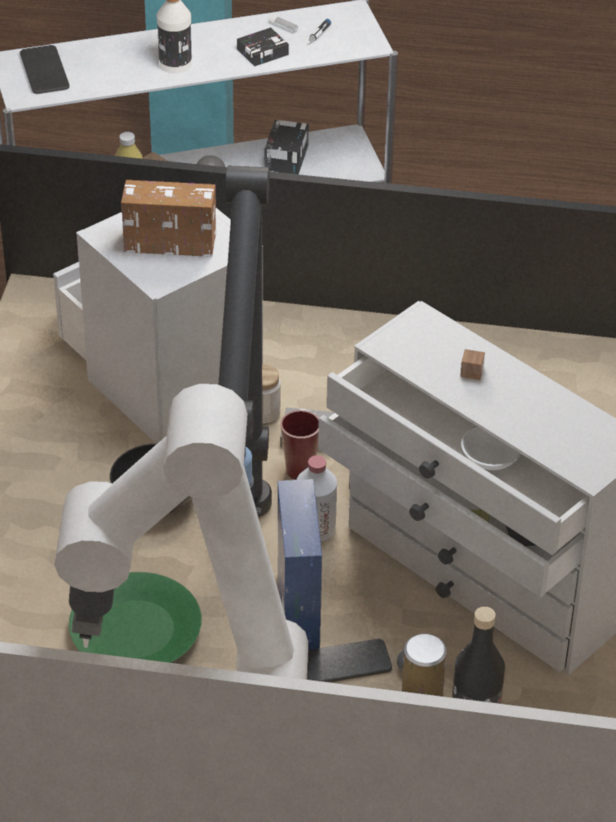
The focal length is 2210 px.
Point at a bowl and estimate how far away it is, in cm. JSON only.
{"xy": [487, 449], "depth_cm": 346.6}
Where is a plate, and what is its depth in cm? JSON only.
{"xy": [147, 620], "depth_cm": 363.9}
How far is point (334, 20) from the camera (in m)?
4.606
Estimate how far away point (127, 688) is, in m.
3.219
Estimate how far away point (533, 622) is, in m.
3.546
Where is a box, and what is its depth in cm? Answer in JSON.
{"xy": [168, 218], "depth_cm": 374.5}
